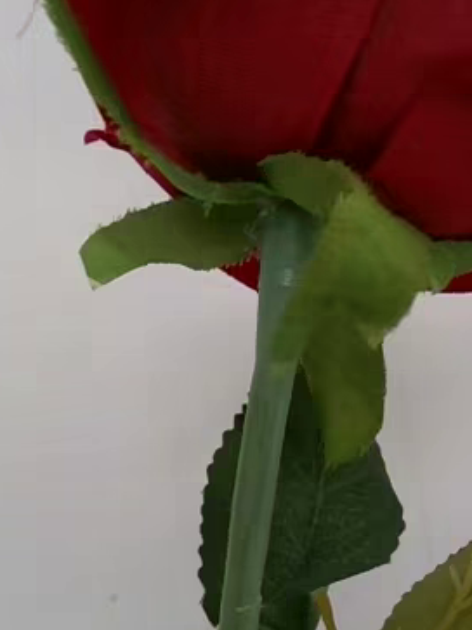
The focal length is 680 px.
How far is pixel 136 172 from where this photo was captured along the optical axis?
0.303 meters

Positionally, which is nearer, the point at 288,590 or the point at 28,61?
the point at 288,590

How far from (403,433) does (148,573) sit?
0.145 m

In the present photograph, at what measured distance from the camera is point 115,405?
30.0cm

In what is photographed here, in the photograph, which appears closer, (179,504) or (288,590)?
(288,590)

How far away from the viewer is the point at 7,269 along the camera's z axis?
0.939ft

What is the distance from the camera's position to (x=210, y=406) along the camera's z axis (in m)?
0.314

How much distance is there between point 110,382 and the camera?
299 millimetres

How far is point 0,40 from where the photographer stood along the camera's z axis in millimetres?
287

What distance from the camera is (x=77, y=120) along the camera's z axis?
296mm

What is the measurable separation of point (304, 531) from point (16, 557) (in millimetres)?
223

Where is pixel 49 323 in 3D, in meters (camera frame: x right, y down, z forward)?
(-0.080, 0.004, 0.291)

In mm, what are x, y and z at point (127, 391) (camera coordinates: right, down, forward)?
(-48, 34, 302)

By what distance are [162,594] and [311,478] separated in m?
0.235

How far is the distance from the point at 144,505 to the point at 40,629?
0.070 m

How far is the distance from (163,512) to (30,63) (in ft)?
0.666

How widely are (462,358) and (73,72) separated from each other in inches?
9.21

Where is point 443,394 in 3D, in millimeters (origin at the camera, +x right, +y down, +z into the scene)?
(108, 42, 354)

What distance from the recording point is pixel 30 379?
0.288 metres

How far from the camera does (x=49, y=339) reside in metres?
0.291
